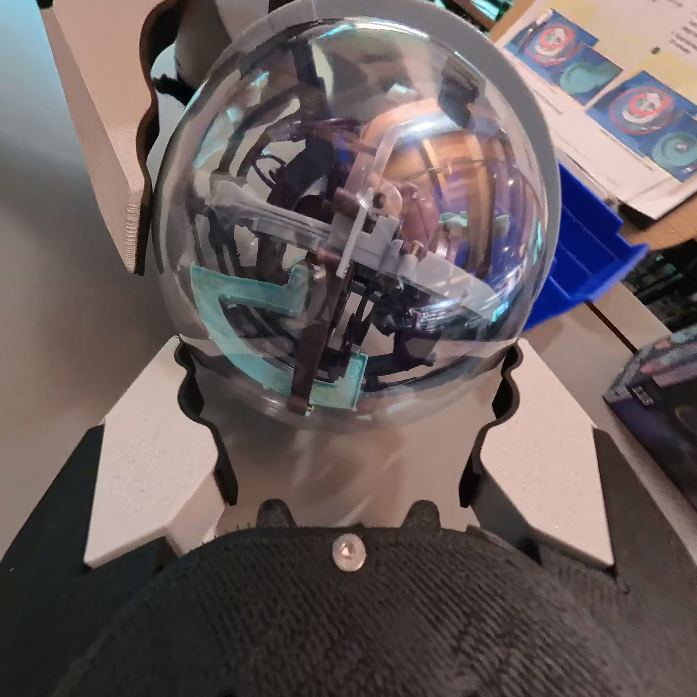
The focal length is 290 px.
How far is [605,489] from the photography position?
0.063 metres

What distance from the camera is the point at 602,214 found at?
1.038 feet

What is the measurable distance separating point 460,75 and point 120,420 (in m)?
0.129

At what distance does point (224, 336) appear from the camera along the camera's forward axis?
8.8cm

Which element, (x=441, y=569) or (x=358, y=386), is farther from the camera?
(x=358, y=386)

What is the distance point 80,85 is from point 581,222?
0.428 metres

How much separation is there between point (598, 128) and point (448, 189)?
406 millimetres

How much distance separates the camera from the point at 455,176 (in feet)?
0.251

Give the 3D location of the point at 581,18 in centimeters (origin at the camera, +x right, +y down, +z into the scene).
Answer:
(26.0, -36.9, 32.7)

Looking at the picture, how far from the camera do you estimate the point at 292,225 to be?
73mm

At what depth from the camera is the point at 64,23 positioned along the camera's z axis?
0.248 ft

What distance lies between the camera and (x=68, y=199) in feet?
0.636

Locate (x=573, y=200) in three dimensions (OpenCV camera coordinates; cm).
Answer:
(25.4, -16.8, 33.1)

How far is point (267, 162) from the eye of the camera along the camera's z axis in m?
0.075

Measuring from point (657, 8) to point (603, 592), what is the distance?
53.4cm

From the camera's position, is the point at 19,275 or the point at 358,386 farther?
the point at 19,275

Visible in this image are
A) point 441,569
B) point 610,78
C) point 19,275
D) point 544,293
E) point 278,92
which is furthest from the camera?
point 610,78

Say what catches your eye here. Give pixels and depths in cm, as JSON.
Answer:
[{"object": "maze ball", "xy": [354, 226], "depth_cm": 7.0}]
